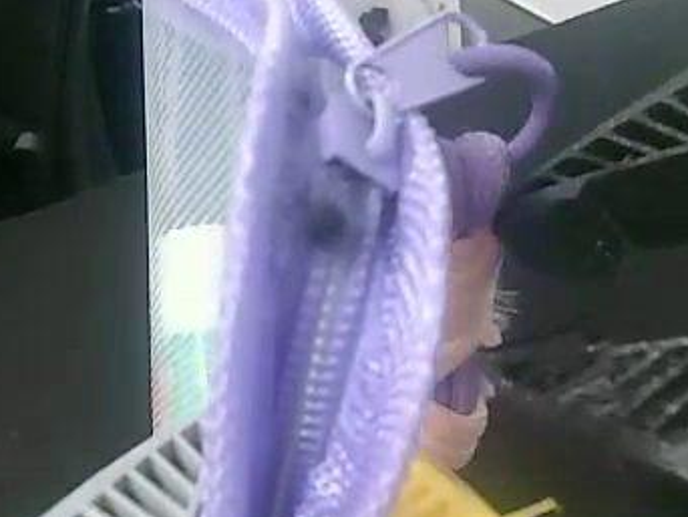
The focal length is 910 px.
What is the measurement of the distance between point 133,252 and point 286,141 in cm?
37.3

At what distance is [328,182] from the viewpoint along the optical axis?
96 mm

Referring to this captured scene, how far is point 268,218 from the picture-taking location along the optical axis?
0.094 metres

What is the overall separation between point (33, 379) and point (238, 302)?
33.6 cm

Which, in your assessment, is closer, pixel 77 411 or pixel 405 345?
pixel 405 345

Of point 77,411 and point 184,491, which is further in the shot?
point 77,411

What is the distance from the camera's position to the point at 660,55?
465 millimetres

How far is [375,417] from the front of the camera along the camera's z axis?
0.094 m

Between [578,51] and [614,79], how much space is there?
1.38 inches

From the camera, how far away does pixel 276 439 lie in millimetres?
98

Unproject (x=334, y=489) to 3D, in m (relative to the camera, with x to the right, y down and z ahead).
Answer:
(-0.001, 0.024, 0.095)

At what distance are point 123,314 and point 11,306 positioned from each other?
0.205 feet

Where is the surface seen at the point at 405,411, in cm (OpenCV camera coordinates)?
(0.6, 1.5, 9.3)

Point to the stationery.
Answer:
(188, 316)

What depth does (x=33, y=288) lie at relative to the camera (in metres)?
0.450

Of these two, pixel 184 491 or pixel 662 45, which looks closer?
pixel 184 491

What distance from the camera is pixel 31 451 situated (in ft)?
1.208

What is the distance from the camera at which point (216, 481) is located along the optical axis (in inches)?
3.71
